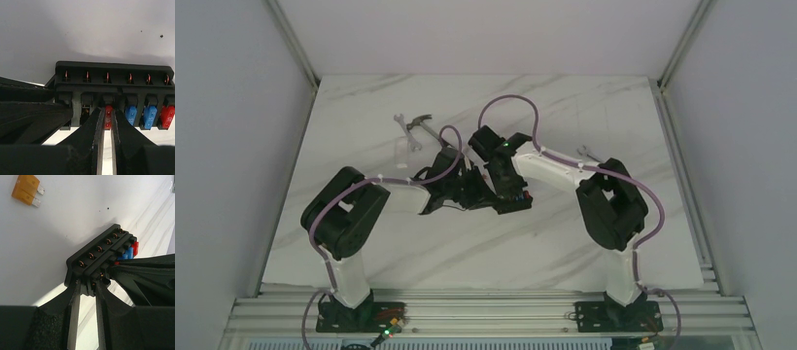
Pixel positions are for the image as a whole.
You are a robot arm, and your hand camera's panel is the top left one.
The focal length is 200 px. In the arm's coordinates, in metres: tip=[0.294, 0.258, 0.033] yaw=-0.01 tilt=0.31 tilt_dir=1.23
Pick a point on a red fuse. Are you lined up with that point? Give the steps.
Red fuse: pixel (109, 111)
Spot straight below the gripper: (103, 111)
Offset right in the picture ≈ 0.003 m
Offset up in the picture ≈ 0.003 m
Picture right, in the arm's axes = (cos(yaw), sin(yaw)) = (cos(-0.01), sin(-0.01)) = (1.000, -0.010)
Picture up, in the arm's axes = (-sin(yaw), cos(yaw)) = (0.010, 1.000)
Move = offset right × picture right + offset up × picture up = 0.003 × (1.000, -0.010) + 0.003 × (0.010, 1.000) = (0.003, 0.003) m
Goal = tip + move = (0.294, 0.258) + (0.003, 0.003) = (0.297, 0.261) m
Length of the move = √(0.003² + 0.003²) = 0.004 m
Lined up (within 0.02 m)? 0.004 < 0.02, so yes
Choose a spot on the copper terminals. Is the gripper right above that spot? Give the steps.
Copper terminals: pixel (107, 77)
Spot straight below the gripper: (103, 111)
Offset right in the picture ≈ 0.005 m
Offset up in the picture ≈ 0.019 m
Picture right, in the arm's axes = (cos(yaw), sin(yaw)) = (cos(-0.01), sin(-0.01)) = (1.000, -0.010)
Picture up, in the arm's axes = (-sin(yaw), cos(yaw)) = (0.010, 1.000)
Move = offset right × picture right + offset up × picture up = 0.005 × (1.000, -0.010) + 0.019 × (0.010, 1.000) = (0.005, 0.019) m
Goal = tip + move = (0.294, 0.258) + (0.005, 0.019) = (0.299, 0.277) m
Length of the move = √(0.005² + 0.019²) = 0.01965 m
Lined up (within 0.02 m)? 0.01965 < 0.02, so yes
